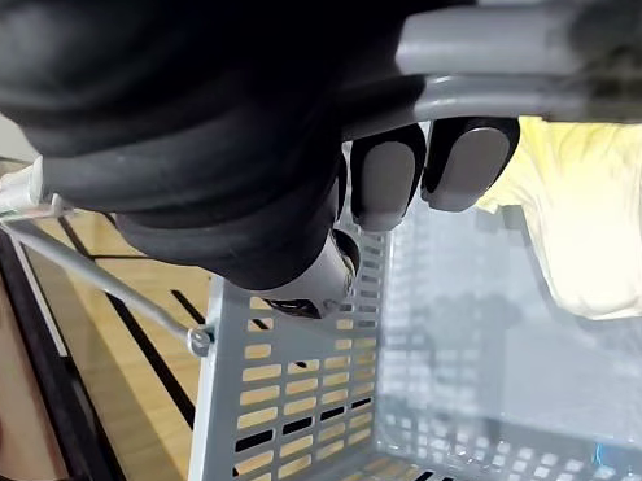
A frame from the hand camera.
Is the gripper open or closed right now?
I can't tell for sure, because the dark parts at the top hide much of it and the full gap between the fingers isn't clear.
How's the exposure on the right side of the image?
Very bright, partly washed out.
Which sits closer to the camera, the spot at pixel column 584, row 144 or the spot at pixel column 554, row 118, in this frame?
spot at pixel column 554, row 118
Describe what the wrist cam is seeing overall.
Black and grey gripper parts fill the top of the view, above a light grey plastic basket with slotted sides. A pale yellow and white leafy-looking item is in the basket on the right. A light wood-coloured surface with dark lines shows on the left and through the slots.
